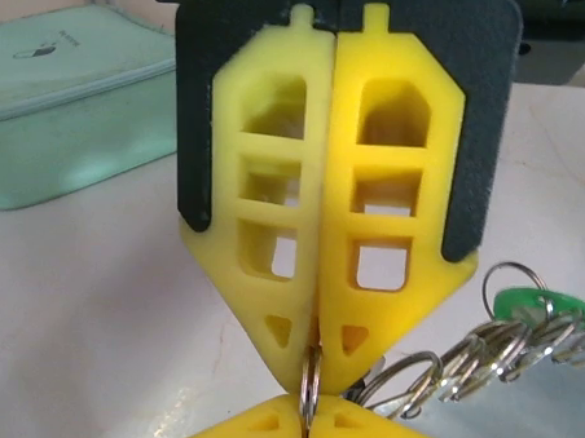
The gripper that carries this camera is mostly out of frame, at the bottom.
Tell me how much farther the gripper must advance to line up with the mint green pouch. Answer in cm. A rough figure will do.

32

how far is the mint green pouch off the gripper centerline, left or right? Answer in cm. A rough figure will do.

left 20

